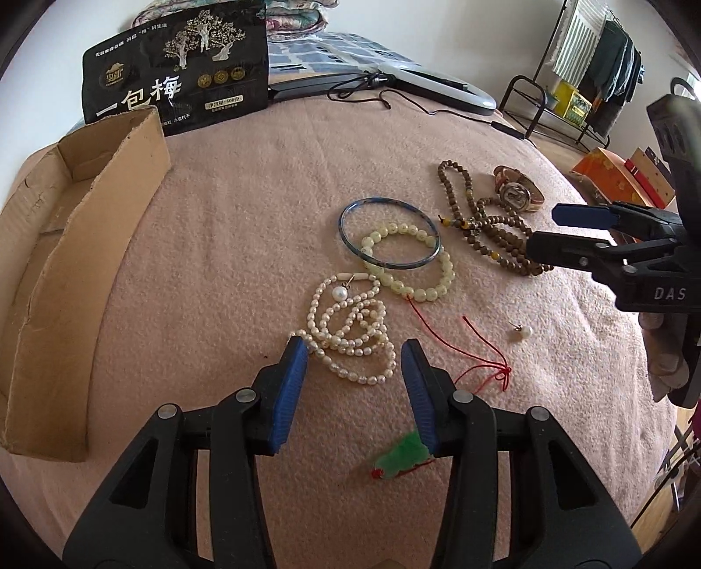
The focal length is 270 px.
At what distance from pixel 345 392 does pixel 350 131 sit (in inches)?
9.75

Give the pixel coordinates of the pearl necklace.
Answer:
(348, 326)

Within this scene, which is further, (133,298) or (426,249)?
(426,249)

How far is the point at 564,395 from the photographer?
0.13 metres

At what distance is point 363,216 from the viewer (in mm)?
185

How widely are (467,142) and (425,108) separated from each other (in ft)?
0.32

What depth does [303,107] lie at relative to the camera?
28.2 cm

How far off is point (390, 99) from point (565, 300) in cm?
34.6

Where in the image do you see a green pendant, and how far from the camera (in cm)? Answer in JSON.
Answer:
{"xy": [405, 455], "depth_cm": 10.4}

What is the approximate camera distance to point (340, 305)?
144 millimetres

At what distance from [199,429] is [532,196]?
1.059ft

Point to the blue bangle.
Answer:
[389,239]

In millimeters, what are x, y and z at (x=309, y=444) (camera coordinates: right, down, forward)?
(-19, 76, 104)

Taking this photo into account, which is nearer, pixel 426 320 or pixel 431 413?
pixel 431 413

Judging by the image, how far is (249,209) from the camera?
0.571 ft

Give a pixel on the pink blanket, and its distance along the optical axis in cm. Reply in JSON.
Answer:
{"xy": [228, 245], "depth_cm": 15.6}

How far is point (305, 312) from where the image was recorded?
14.0cm

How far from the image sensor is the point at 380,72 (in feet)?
1.26

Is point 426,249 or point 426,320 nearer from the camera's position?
point 426,320

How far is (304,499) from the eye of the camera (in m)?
0.09

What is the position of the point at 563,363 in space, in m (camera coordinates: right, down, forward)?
(0.154, 0.064, 0.143)
